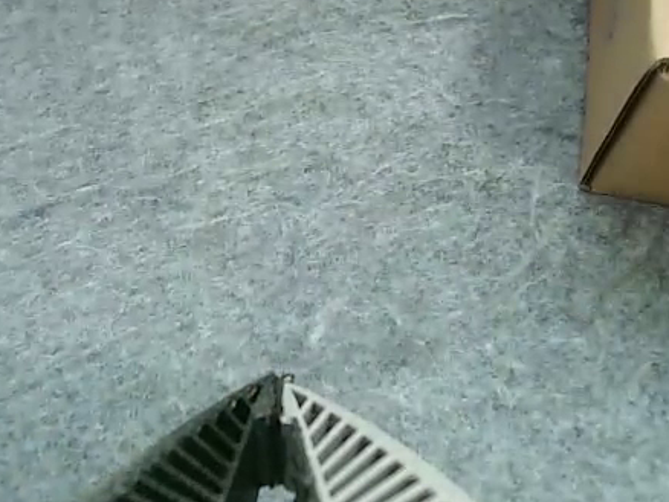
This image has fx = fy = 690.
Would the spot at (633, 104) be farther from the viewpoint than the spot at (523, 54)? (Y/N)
N.

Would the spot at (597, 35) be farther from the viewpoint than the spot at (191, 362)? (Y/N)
Y.

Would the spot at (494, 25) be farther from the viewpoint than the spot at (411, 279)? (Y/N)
Y.

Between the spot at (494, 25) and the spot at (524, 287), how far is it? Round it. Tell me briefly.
~4in

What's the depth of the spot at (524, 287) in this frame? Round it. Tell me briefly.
Roughly 7in from the viewpoint.

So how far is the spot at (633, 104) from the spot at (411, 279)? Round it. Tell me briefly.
approx 3in

